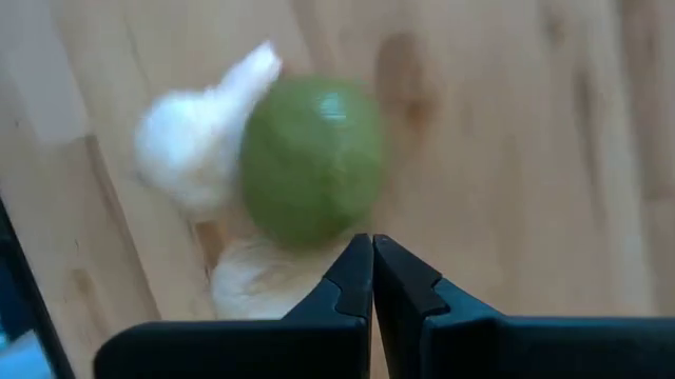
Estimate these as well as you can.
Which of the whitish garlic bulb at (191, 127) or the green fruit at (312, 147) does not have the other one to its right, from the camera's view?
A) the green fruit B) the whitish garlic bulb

A

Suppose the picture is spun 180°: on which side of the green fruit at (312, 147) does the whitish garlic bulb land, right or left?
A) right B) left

A

